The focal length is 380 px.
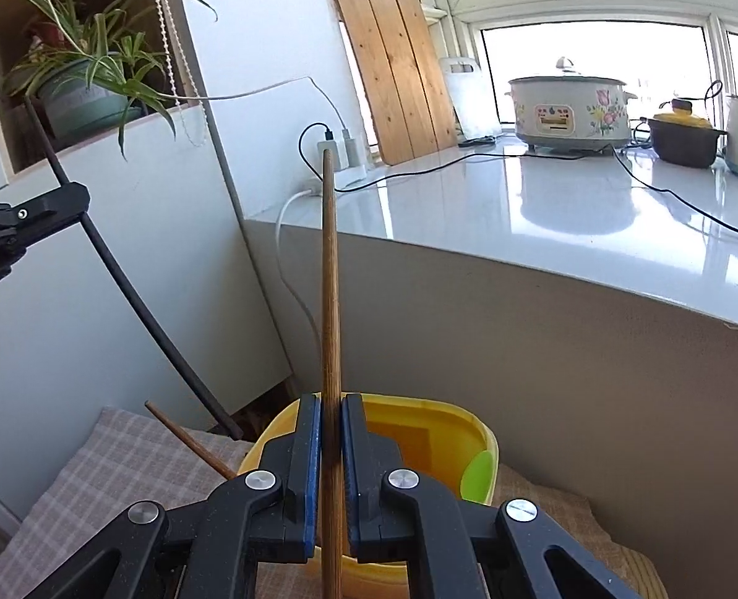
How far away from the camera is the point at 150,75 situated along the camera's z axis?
401 mm

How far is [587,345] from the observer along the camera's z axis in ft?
0.81

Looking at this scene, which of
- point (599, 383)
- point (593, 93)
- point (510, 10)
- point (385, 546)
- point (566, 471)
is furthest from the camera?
point (510, 10)

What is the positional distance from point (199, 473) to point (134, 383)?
9.04 inches

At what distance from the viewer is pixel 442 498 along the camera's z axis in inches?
2.86

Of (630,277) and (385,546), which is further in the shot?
(630,277)

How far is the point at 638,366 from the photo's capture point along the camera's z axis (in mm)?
218

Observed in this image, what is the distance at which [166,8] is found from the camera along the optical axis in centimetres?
37.0

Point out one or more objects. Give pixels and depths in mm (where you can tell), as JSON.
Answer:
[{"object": "flowered cooker", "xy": [570, 110], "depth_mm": 544}, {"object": "brown wooden chopstick", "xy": [330, 299]}]

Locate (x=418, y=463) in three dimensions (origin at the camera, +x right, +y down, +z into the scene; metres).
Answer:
(0.037, 0.117, 0.254)

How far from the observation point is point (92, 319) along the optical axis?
1.414 feet

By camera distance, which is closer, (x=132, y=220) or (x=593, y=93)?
(x=132, y=220)

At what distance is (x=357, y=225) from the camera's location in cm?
41.4

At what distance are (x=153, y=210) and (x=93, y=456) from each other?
0.36 m

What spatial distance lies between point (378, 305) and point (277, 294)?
233mm

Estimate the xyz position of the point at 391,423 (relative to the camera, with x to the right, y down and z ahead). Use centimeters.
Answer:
(1.6, 8.2, 24.4)

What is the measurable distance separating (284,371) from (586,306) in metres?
0.57

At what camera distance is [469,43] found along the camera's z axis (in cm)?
83.1
